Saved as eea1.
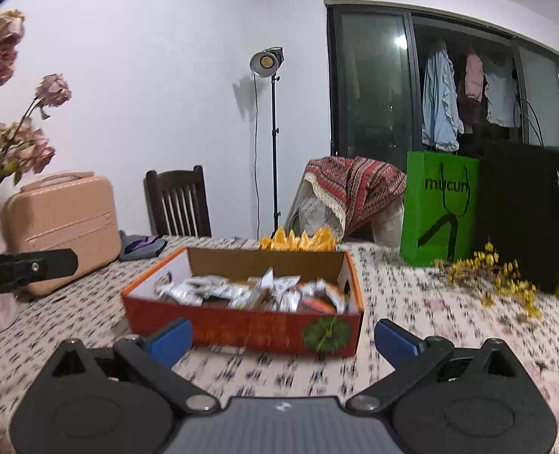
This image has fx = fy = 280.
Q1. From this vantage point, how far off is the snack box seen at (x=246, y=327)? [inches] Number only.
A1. 12.5

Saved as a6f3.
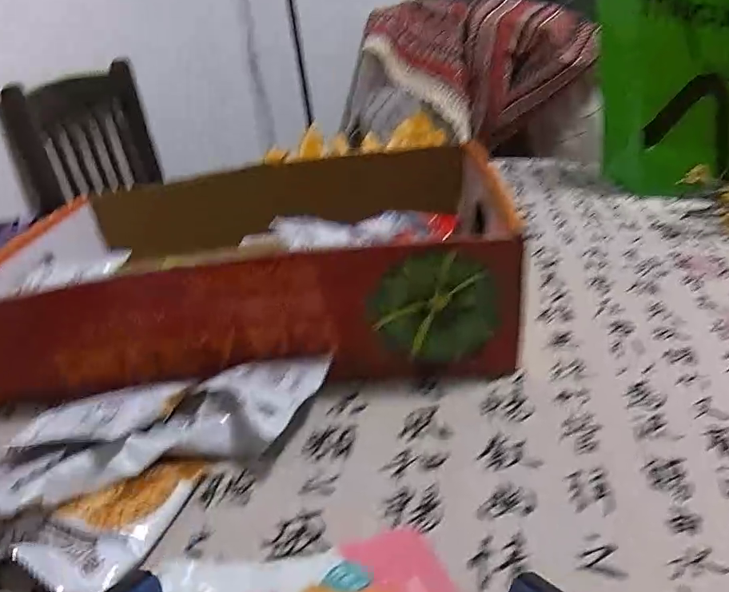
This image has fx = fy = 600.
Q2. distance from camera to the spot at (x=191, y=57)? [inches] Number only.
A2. 61.4

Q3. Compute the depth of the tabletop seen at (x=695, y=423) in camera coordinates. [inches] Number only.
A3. 9.0

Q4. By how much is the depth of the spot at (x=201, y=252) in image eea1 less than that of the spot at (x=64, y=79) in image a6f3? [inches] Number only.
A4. 17.3

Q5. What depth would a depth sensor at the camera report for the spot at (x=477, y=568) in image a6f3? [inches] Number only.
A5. 6.8

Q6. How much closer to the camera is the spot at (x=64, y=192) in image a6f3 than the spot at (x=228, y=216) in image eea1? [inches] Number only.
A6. 30.8

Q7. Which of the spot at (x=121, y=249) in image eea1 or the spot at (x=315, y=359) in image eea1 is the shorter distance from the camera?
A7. spot at (x=315, y=359) in image eea1

